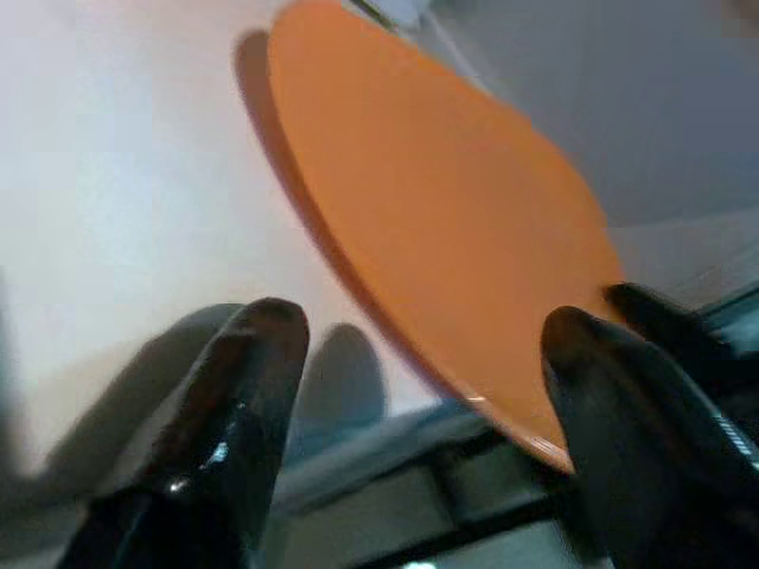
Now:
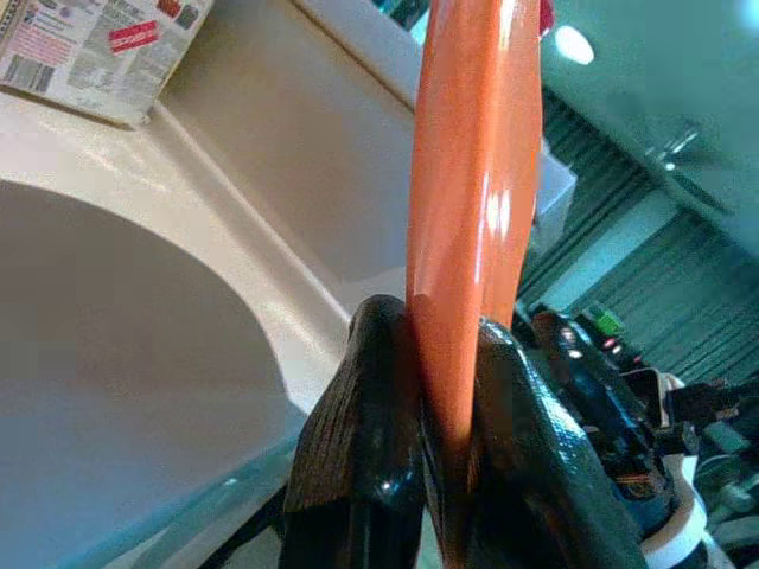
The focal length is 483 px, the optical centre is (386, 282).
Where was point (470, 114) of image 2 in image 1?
moved
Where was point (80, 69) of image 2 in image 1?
out of view
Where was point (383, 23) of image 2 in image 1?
out of view
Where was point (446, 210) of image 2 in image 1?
moved
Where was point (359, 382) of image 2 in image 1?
on the gripper
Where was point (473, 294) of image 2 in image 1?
moved
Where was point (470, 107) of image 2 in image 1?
moved
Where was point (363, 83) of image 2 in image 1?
out of view
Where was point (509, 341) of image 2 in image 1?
on the gripper
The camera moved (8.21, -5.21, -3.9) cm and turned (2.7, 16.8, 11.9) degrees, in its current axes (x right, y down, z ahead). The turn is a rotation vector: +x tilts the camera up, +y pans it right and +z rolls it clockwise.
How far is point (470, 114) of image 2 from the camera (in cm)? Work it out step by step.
Match in image 1: it moved, so can't triangulate
Estimated depth ≈ 6.6 cm
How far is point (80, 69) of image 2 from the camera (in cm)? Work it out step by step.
Match in image 1: out of view, so can't triangulate
Estimated depth ≈ 38.6 cm
